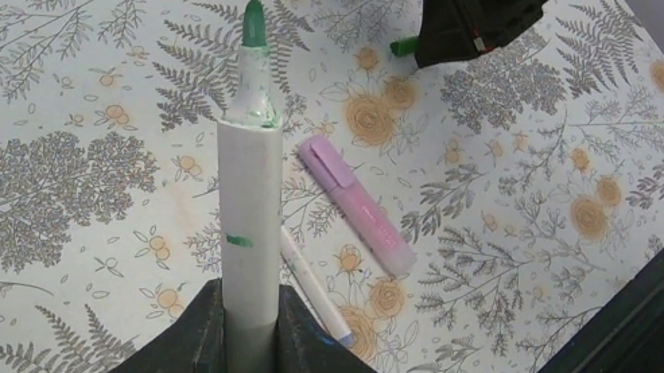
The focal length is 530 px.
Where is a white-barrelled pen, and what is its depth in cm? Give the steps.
Pixel: (248, 199)
Opposite edges: (221, 228), (280, 228)
Apparent size = 280 - 221 = 59 px
Actual size: about 1.2 cm
Depth = focal length * actual size / apparent size = 530 * 1.2 / 59 = 10.8 cm
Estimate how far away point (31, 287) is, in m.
0.314
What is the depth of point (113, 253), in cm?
33.3
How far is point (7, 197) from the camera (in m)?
0.323
